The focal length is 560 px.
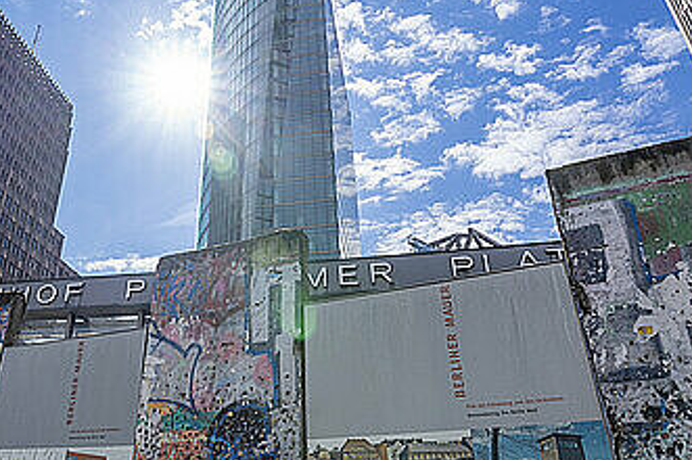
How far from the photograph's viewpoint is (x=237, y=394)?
996 centimetres

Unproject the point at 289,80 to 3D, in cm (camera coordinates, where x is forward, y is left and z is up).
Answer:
(5133, 543, 1395)

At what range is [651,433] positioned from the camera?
781cm

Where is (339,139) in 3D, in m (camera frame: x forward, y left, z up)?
(50.94, 0.87, 8.29)

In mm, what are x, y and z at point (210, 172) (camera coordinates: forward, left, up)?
(53466, 13476, 5696)

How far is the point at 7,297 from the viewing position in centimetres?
1294

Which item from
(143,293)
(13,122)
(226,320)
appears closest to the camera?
(226,320)

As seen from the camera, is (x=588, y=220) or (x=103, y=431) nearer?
(x=588, y=220)

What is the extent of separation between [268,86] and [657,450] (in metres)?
45.7

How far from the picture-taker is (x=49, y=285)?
26.4 m

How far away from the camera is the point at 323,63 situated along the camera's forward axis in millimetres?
52389

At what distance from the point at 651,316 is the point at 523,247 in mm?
18073

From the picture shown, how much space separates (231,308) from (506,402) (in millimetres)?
4861

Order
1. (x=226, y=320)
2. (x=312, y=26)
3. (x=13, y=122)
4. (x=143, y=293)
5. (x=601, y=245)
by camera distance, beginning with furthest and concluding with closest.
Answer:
(x=13, y=122) → (x=312, y=26) → (x=143, y=293) → (x=226, y=320) → (x=601, y=245)

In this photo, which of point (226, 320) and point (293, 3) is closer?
point (226, 320)

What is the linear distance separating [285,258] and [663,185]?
588 centimetres

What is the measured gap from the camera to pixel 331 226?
4587 cm

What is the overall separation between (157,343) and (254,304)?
2.22 meters

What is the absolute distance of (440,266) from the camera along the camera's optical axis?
1038 inches

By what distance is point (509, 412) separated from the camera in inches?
337

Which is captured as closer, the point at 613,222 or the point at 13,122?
the point at 613,222

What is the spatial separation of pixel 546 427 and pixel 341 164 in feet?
140

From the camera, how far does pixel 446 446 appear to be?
8691mm
